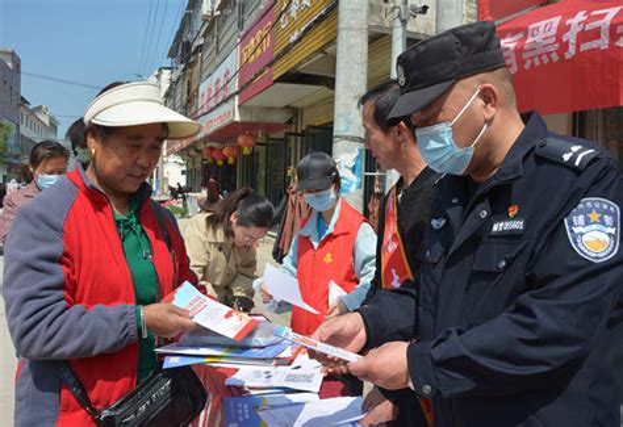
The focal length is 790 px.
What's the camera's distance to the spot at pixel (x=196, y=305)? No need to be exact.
1.7 m

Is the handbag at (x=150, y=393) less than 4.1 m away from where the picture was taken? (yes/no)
yes

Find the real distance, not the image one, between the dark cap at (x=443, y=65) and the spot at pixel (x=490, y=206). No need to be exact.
0.3 m

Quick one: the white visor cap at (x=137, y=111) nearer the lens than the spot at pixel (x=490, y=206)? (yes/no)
no

